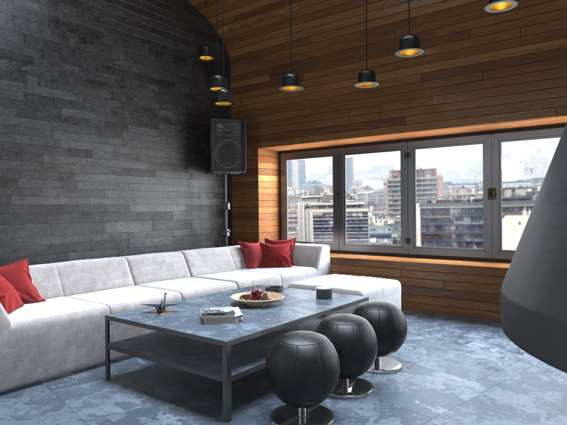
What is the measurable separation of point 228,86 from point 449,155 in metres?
3.22

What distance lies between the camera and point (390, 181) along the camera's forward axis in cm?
604

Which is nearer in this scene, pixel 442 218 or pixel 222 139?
pixel 442 218

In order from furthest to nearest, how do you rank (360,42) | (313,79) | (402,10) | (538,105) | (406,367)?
(313,79), (360,42), (402,10), (538,105), (406,367)

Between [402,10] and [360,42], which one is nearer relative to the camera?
[402,10]

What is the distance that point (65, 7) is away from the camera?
5063 millimetres

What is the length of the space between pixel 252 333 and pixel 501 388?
1612mm

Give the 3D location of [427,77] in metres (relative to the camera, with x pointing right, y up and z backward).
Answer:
(1.54, 1.43, -5.26)

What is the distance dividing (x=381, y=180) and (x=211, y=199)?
7.50 ft

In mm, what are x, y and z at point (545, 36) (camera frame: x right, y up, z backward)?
(2441, 1633, -4572)

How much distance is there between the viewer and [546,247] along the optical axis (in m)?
0.95

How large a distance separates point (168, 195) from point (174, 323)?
3307mm

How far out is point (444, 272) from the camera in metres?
5.18

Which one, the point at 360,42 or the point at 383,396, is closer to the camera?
the point at 383,396

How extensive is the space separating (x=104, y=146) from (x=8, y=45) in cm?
132

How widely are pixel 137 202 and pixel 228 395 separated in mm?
3621

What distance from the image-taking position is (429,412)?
2.70 metres

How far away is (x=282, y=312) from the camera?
3.31 m

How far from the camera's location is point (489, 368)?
11.3 feet

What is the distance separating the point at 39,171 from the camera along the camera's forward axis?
484 centimetres

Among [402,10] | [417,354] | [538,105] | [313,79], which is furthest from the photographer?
[313,79]

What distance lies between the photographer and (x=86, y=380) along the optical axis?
10.7 feet

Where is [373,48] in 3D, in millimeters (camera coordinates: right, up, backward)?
(1034, 1869, -5644)
